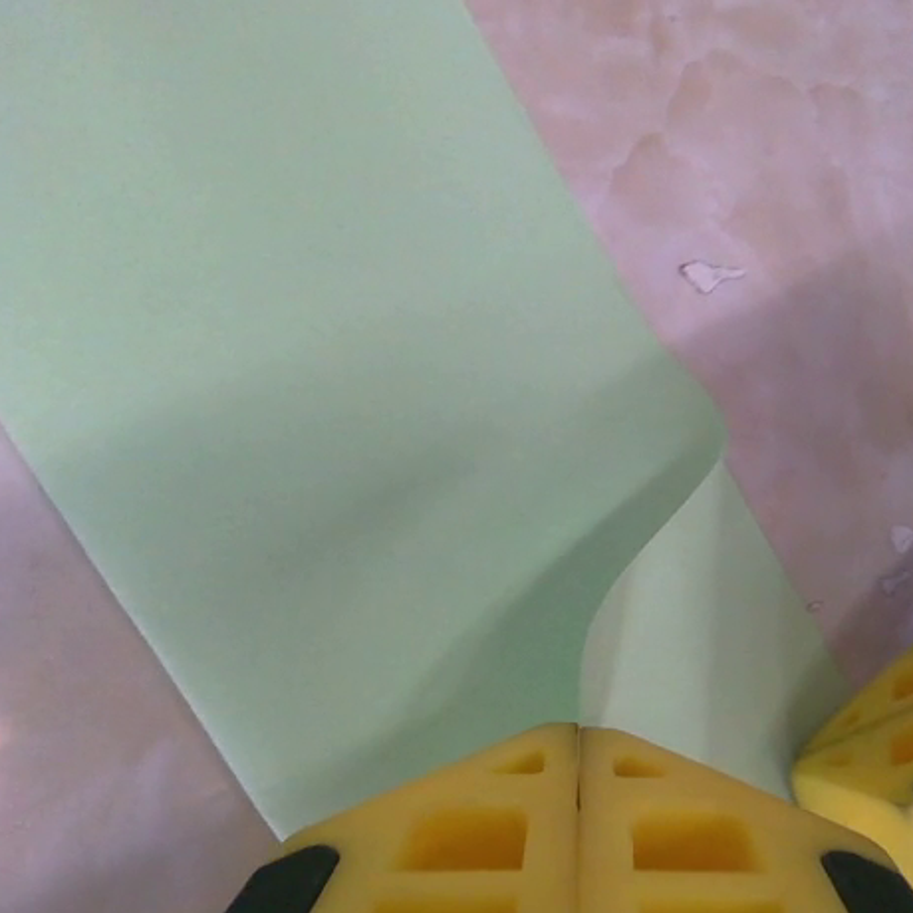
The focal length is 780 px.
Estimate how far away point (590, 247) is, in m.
0.147
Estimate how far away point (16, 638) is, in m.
0.094
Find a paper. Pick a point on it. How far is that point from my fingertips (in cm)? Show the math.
Where the fingertips would meet: pixel (579, 768), depth ≈ 9.4 cm
Paper: pixel (300, 332), depth ≈ 11.8 cm
Forward = object depth − fingertip depth = 11.8 − 9.4 = 2.4 cm
Right of the fingertips ≈ -4.2 cm
Down from the fingertips ≈ -5.7 cm
Distance = √(forward² + right² + down²) = √(2.4² + (-4.2)² + (-5.7)²) = 7.5 cm
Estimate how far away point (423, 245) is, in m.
0.130
